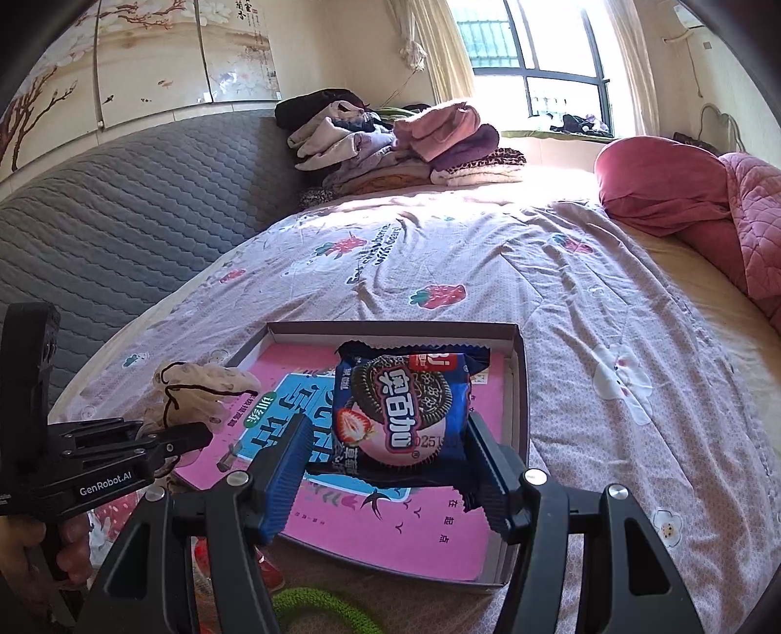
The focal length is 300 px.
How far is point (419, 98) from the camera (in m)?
1.94
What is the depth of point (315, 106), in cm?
105.0
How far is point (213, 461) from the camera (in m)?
0.23
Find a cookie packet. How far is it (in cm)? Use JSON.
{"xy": [400, 412], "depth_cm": 10.3}
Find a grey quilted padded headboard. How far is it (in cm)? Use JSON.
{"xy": [185, 190], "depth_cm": 73.0}
